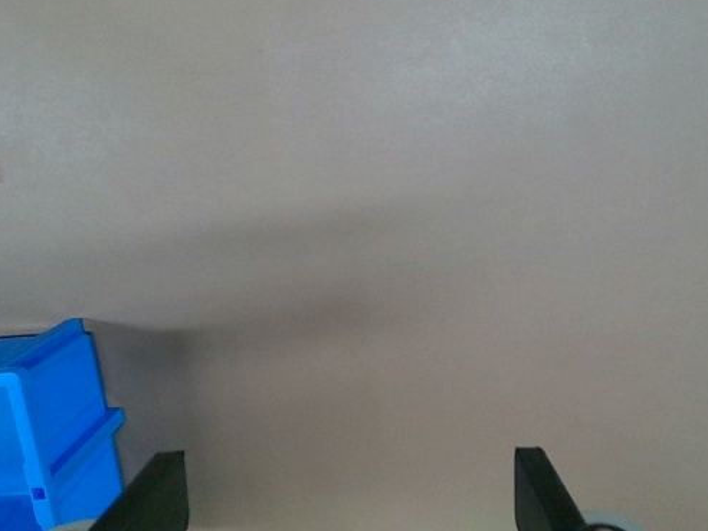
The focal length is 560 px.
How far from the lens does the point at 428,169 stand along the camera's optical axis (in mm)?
577

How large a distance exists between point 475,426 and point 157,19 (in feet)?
1.83

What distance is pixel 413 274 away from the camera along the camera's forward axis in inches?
23.86

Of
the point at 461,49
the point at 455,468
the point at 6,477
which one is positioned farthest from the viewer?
the point at 6,477

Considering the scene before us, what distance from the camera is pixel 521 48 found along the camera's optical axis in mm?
539

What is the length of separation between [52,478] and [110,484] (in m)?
0.13

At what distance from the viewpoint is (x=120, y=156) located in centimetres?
60.6

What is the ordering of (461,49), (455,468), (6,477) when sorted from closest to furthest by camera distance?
(461,49), (455,468), (6,477)

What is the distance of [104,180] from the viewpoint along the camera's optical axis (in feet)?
2.02

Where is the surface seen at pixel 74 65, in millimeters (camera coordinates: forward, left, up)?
(587, 289, 207)

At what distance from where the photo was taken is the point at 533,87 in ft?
1.79

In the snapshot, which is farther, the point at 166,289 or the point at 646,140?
the point at 166,289

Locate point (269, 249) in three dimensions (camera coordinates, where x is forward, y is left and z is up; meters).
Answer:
(0.615, 0.091, 0.017)

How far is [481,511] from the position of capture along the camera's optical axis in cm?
67.0

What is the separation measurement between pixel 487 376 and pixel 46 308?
0.51 meters

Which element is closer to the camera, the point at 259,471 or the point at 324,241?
the point at 324,241

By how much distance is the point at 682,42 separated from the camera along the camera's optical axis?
522 millimetres

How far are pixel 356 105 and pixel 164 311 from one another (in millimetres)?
315

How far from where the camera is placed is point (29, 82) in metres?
0.60

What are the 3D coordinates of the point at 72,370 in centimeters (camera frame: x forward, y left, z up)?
(61.3, 30.0, -11.2)

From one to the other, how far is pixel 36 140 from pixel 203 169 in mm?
183

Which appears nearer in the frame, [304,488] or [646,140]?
[646,140]

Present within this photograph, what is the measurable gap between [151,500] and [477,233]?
1.638 ft
